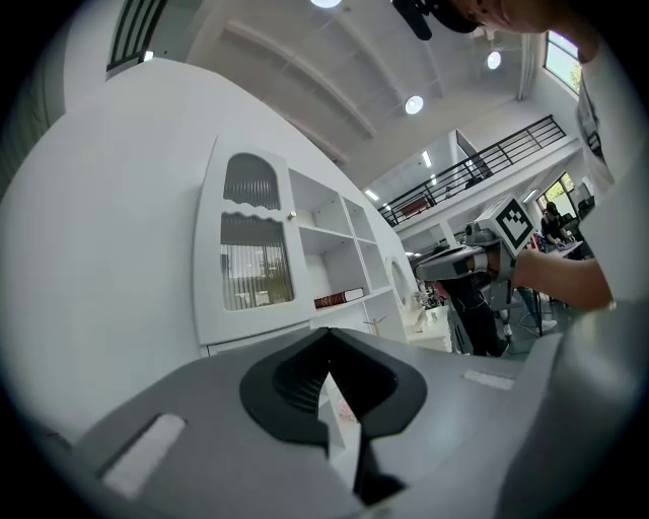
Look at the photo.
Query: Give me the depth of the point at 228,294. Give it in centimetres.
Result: 29
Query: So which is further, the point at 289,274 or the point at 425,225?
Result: point at 425,225
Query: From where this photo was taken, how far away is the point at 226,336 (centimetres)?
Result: 25
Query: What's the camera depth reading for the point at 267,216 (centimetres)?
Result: 42
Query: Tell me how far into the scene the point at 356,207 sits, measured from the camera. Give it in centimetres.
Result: 105
